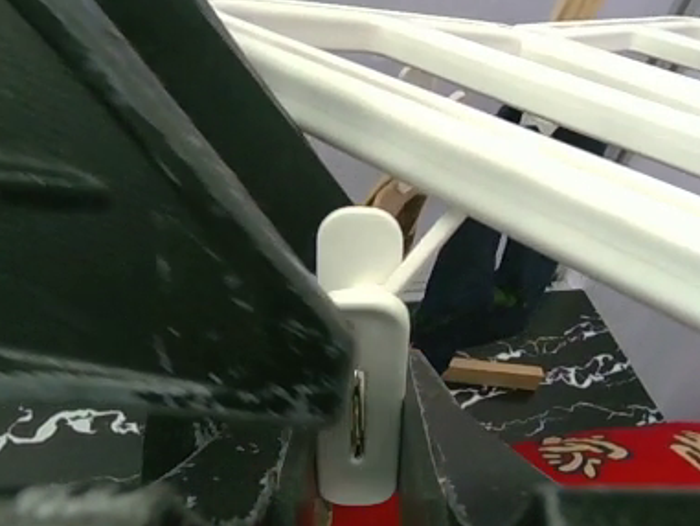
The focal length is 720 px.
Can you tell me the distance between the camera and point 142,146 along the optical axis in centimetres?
7.3

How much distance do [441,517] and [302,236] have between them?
0.258 ft

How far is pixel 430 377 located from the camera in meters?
0.120

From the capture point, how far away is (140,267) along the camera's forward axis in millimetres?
77

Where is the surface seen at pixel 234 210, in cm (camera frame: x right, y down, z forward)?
(-1.2, -0.5, 7.6)

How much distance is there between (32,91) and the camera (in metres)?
0.070

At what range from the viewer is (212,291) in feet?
0.260

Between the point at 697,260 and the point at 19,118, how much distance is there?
7.7 cm

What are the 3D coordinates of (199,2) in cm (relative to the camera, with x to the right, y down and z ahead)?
(-2.6, -4.6, 12.7)

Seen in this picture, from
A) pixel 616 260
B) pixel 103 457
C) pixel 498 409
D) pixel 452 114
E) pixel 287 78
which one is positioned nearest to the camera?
pixel 616 260

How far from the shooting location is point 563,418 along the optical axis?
700 millimetres

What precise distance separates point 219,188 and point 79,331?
2.3cm

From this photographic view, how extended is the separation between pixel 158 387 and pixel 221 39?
0.230 feet

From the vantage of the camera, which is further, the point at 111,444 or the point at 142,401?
the point at 111,444

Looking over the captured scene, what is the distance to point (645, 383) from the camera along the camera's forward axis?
0.752 m

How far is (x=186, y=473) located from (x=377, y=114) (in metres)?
0.067

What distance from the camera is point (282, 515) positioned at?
74mm

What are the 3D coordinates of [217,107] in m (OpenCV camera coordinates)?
(-0.024, -0.028, 0.130)

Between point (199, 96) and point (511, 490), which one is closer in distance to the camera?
point (511, 490)

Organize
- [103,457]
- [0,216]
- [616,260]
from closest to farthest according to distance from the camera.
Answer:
[0,216] → [616,260] → [103,457]

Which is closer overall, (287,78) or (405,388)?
(405,388)

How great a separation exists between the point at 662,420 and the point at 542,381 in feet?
0.419

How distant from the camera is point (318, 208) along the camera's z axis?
5.39 inches
